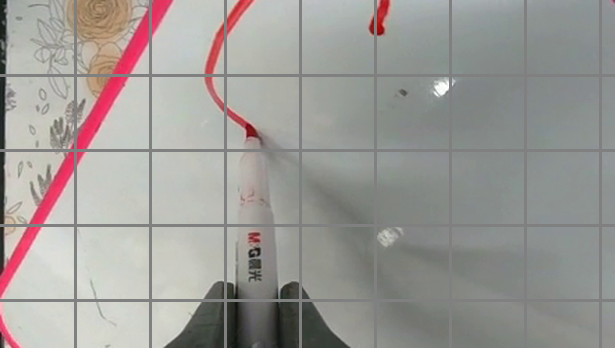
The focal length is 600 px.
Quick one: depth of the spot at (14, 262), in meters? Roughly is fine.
0.26 m

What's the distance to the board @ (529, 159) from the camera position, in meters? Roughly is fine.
0.14 m

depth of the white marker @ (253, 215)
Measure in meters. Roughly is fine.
0.15 m

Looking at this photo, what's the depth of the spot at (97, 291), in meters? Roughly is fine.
0.24 m

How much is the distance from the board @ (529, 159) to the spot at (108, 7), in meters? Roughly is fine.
0.29 m

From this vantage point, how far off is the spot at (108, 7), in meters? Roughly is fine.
0.35 m

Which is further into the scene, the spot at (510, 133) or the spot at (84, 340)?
The spot at (84, 340)

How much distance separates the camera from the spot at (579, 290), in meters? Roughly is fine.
0.15 m

